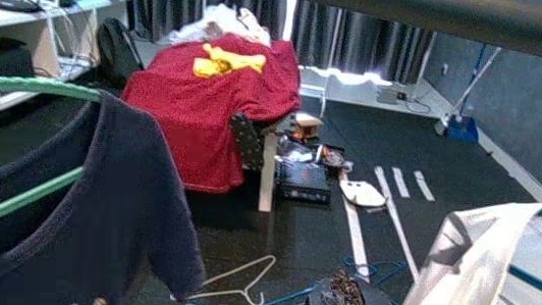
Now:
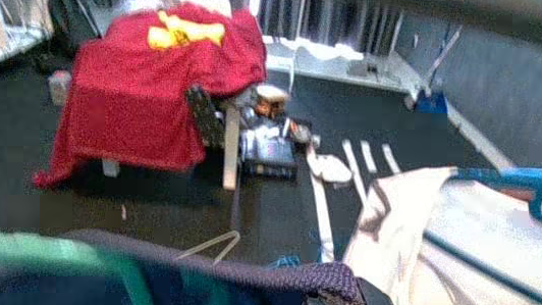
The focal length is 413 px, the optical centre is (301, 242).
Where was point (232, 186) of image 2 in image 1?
[268, 209]
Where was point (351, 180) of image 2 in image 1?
[385, 205]
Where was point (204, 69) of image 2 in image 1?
[247, 97]
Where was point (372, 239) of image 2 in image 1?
[452, 271]
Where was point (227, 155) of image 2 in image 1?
[264, 179]
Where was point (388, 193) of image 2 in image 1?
[467, 224]
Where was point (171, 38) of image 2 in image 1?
[215, 67]
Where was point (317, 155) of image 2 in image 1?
[350, 180]
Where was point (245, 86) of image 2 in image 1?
[285, 113]
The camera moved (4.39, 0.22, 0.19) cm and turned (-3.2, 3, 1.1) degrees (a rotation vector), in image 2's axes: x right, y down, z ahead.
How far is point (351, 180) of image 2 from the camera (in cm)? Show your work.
Same point in image 1: (385, 205)
Lens distortion: small
Without the rotation = (385, 205) rotated by (3.2, -3, -1.1) degrees = (362, 181)
Disparity in x = 362 - 351 = 11 px
Pixels from centre = 362 - 301 = 61 px
Depth = (focal length · move right - pixels from centre · move ahead) / disparity = (413 · 4.39 - 61 · 0.19) / 11 = (1813.07 - 11.59) / 11 = 1801.48 / 11 = 163.8 cm
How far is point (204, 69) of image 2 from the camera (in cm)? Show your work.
Same point in image 1: (247, 97)
Lens distortion: small
Without the rotation = (247, 97) rotated by (3.2, -3, -1.1) degrees = (220, 70)
Disparity in x = 220 - 204 = 16 px
Pixels from centre = 220 - 301 = -81 px
Depth = (focal length · move right - pixels from centre · move ahead) / disparity = (413 · 4.39 - (-81) · 0.19) / 16 = (1813.07 - (-15.39)) / 16 = 1828.46 / 16 = 114.3 cm
